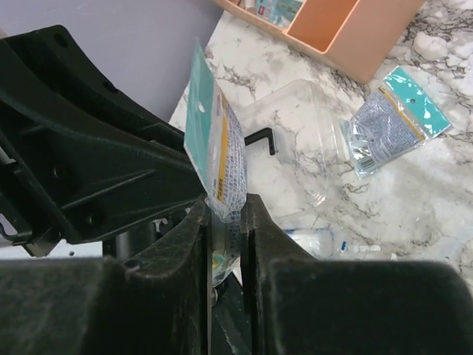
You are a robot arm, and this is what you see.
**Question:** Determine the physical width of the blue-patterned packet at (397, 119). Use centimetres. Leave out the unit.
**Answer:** 9.2

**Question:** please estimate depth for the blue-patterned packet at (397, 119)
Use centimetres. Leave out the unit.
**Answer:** 31.8

